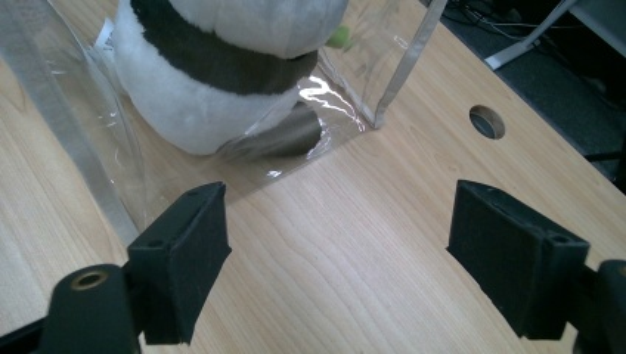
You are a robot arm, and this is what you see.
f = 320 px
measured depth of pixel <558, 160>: 15.4 in
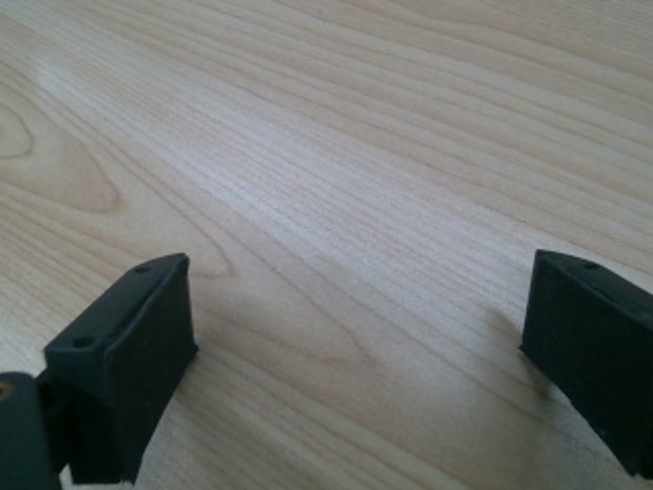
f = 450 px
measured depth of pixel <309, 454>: 3.8 in
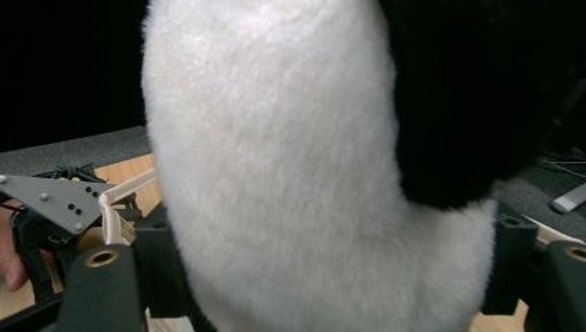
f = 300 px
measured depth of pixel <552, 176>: 60.5 in
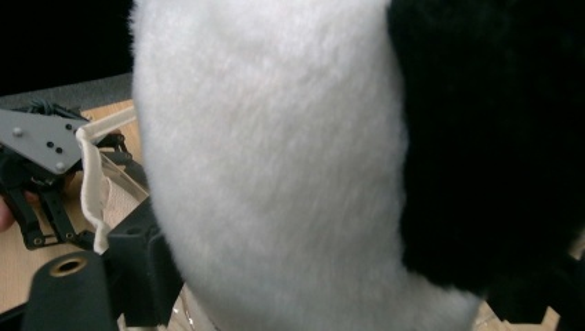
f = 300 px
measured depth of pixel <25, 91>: 44.1 in
